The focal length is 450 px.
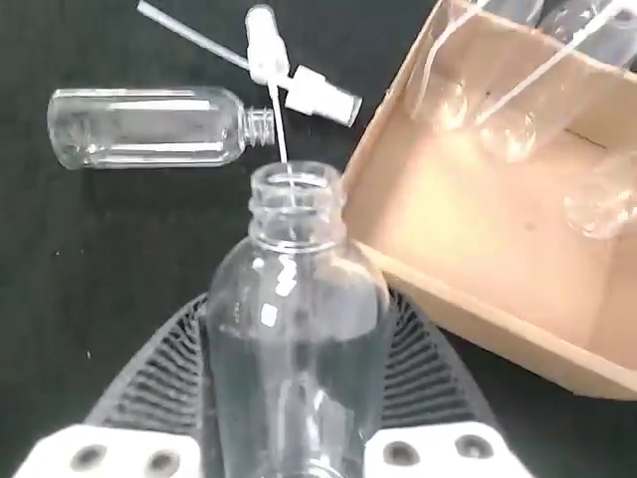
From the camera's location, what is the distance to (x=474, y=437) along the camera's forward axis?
9.2cm

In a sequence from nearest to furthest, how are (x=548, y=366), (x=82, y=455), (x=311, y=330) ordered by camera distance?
1. (x=82, y=455)
2. (x=311, y=330)
3. (x=548, y=366)

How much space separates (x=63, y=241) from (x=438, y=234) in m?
0.203

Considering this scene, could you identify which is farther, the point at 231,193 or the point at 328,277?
the point at 231,193

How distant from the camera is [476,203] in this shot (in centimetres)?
25.6

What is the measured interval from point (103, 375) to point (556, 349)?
0.675ft

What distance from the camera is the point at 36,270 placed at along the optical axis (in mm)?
239

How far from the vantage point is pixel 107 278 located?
0.239m

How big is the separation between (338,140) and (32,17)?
0.205 meters

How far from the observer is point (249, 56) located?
269mm

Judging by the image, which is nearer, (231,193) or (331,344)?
(331,344)

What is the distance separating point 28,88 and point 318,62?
17.1cm

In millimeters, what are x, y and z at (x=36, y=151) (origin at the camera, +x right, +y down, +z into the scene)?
(-155, -46, 255)

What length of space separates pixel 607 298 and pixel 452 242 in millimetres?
85

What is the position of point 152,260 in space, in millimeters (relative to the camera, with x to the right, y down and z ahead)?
(-86, 14, 242)

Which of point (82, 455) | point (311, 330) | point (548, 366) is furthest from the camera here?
point (548, 366)

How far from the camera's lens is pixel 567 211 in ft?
0.839

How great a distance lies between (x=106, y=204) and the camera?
24.9cm

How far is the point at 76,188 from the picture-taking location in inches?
9.86

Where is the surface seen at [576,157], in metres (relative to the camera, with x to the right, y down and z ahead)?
(0.153, -0.044, 0.264)

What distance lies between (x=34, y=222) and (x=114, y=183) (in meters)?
0.046

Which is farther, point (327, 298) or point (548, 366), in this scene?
point (548, 366)

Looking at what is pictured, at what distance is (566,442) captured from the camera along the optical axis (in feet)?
0.738
